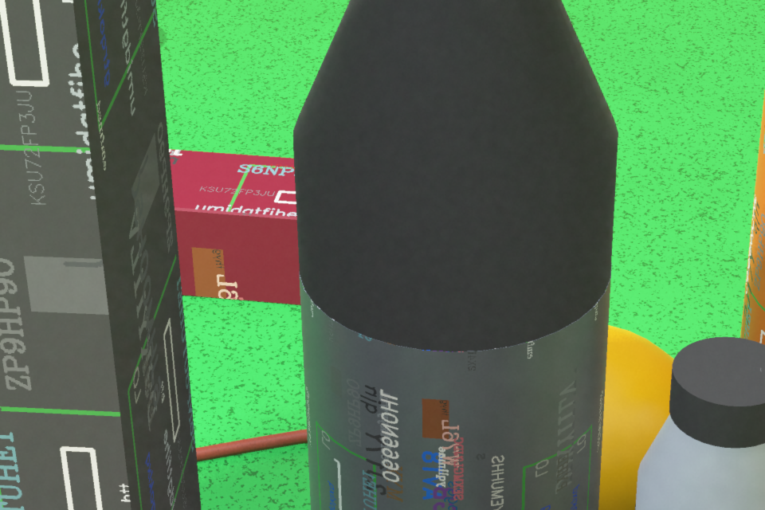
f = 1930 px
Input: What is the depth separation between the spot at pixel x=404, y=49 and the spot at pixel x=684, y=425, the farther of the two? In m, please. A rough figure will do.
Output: The spot at pixel x=684, y=425 is farther by 0.07m.
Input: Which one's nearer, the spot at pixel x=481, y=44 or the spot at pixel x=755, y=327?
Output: The spot at pixel x=481, y=44 is closer.
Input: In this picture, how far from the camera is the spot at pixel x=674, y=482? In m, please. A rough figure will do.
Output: It's about 0.49m away.
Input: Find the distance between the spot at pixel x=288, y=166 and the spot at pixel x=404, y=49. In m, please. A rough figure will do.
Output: Straight line: 0.32m.
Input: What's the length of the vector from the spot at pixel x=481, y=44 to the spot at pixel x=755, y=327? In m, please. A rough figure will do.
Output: About 0.21m, straight-line.
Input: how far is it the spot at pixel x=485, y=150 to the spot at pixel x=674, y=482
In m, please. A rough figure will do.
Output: I'd say 0.12m.
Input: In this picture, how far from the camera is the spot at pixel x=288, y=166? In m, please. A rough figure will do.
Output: The camera is 0.73m from the spot at pixel x=288, y=166.
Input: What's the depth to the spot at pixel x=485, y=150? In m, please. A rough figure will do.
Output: It's 0.42m away.
